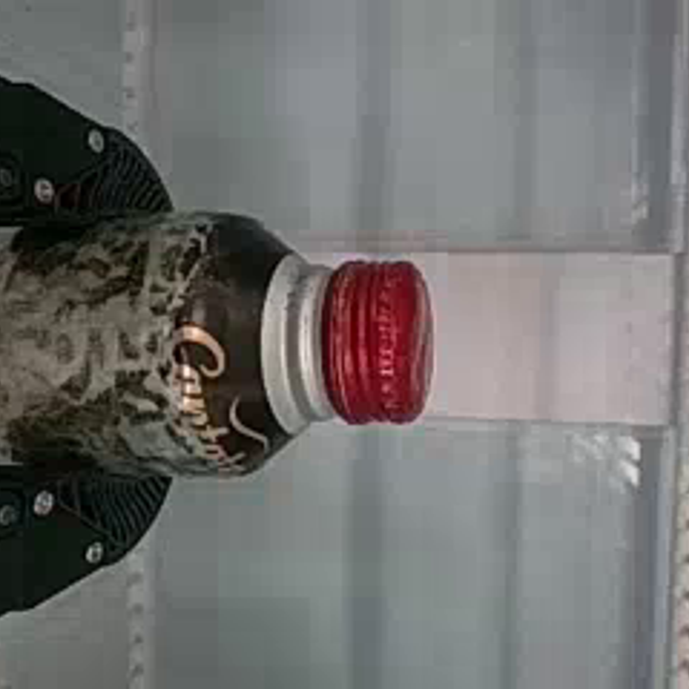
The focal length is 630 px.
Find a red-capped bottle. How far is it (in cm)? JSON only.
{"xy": [136, 345], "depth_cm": 12.2}
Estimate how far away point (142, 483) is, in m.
0.152
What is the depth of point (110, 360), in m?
0.123
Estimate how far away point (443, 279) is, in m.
0.313
